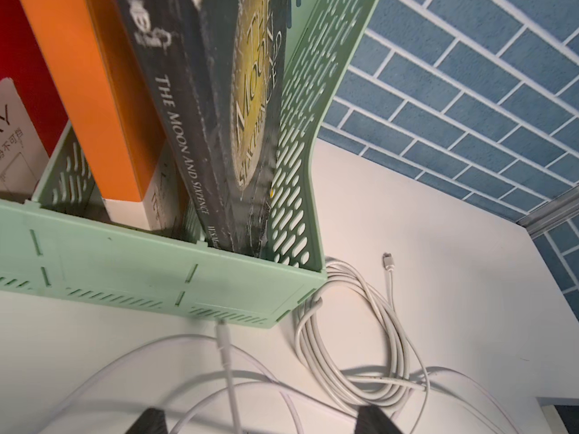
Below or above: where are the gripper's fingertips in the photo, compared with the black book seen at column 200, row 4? Below
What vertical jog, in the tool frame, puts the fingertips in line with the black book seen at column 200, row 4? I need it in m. Up by 0.102 metres
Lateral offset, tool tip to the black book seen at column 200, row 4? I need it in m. Left by 0.015 metres
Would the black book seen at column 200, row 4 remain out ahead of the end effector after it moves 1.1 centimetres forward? Yes
